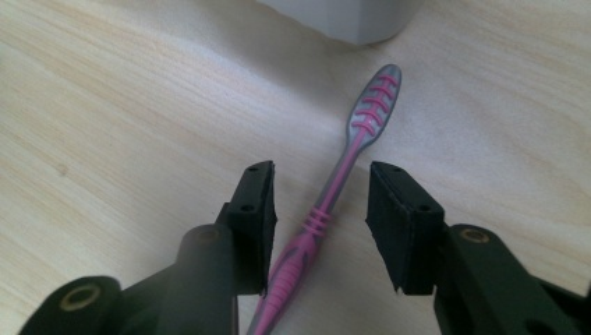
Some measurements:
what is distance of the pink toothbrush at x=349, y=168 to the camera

about 10.6 centimetres

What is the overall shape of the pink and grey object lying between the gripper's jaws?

It is long and thin, with a rounded oval end.

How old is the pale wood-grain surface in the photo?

The photo can't tell me how old the surface is.

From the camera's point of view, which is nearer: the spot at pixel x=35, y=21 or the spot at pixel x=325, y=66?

the spot at pixel x=325, y=66

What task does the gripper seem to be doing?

It seems to be getting ready to pick up a toothbrush.

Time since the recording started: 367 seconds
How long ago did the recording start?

367 seconds ago

